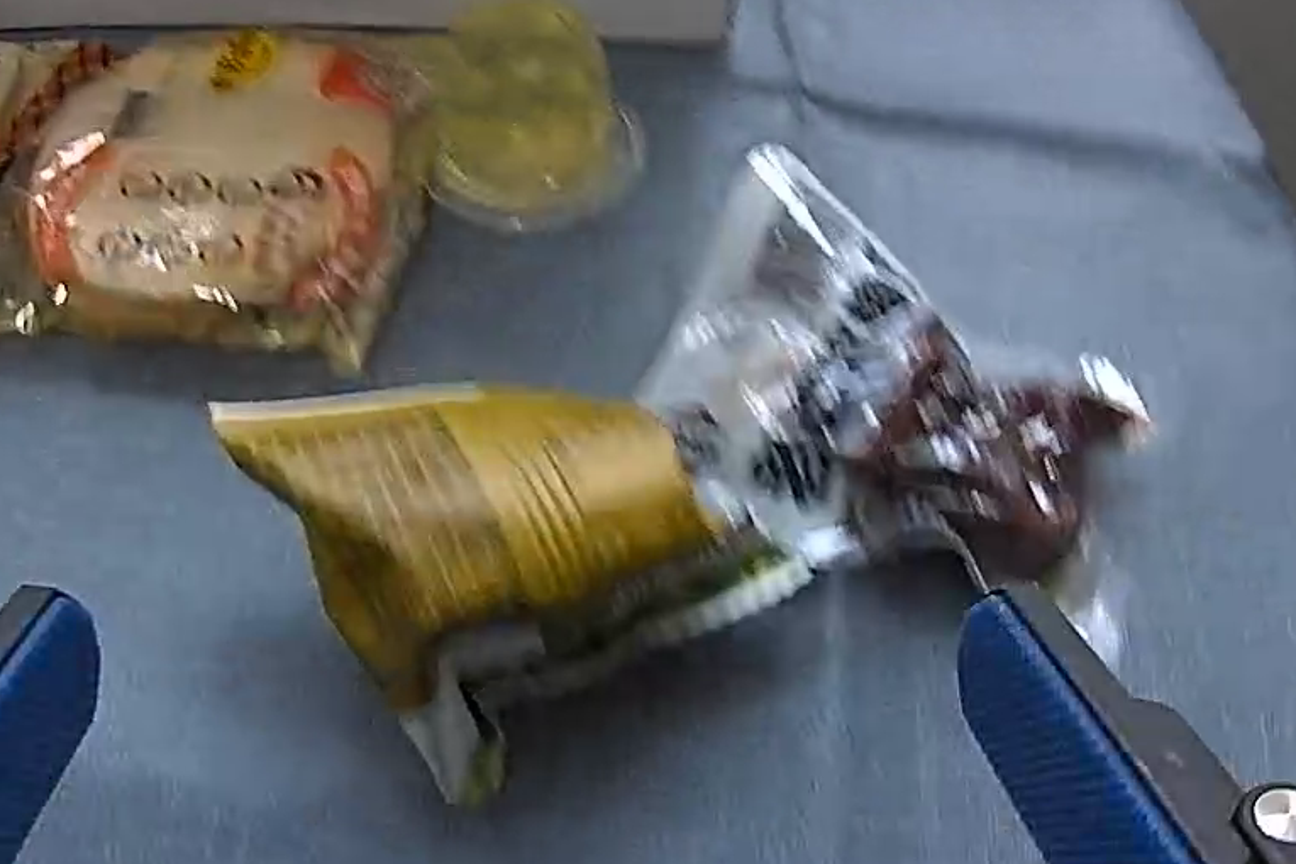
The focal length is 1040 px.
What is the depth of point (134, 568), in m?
0.160
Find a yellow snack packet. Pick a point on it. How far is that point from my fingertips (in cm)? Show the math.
Where the fingertips would meet: pixel (526, 586), depth: about 12.9 cm
Yellow snack packet: pixel (504, 544), depth: about 12.6 cm
Forward = object depth - fingertip depth = 12.6 - 12.9 = -0.3 cm
Right of the fingertips: about -0.3 cm
Down from the fingertips: about -0.6 cm
Total distance = sqrt(forward^2 + right^2 + down^2) = sqrt((-0.3)^2 + (-0.3)^2 + (-0.6)^2) = 0.7 cm
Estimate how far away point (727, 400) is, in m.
0.168
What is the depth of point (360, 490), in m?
0.130
